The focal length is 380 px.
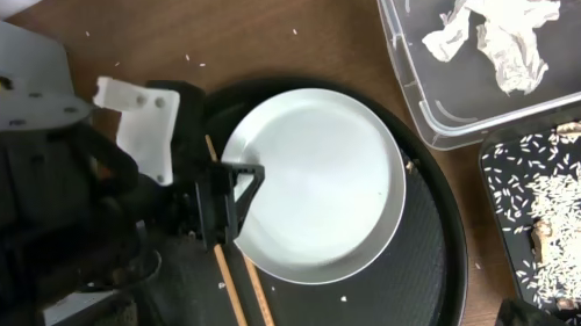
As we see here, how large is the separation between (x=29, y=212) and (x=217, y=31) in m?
0.306

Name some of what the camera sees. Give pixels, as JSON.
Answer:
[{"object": "clear tub", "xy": [411, 73]}]

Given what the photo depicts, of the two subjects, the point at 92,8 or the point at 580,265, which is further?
the point at 92,8

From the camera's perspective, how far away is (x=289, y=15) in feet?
1.331

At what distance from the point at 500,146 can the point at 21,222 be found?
0.344 metres

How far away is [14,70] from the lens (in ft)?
1.419

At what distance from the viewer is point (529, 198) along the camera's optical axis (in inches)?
12.24

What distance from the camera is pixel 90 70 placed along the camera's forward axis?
0.491 m

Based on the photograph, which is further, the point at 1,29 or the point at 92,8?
the point at 92,8

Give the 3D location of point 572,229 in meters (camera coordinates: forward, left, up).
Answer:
(0.298, -0.237, -0.055)

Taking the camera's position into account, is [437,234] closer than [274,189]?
Yes

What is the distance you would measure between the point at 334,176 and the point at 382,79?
0.106 m

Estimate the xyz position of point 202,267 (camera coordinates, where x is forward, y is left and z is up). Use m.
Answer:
(0.414, 0.095, -0.114)

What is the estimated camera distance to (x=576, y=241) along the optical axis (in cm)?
29.6

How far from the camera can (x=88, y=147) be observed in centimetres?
20.1

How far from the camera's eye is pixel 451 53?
33.5 cm

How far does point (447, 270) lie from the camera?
0.328 meters

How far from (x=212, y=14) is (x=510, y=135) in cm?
33.7
